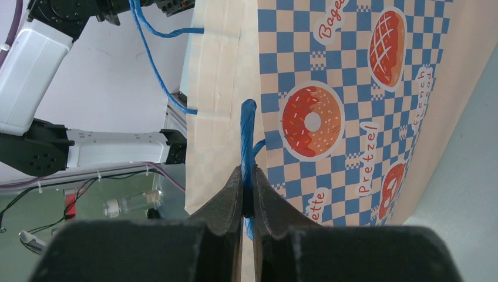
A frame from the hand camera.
Approach-axis distance from fingertips to the checkered bag at (352, 52), please. Measure in inches.
Approx. 3.3 inches
Is the checkered bag at (352, 52) sitting left or right of the fingertips?
Right
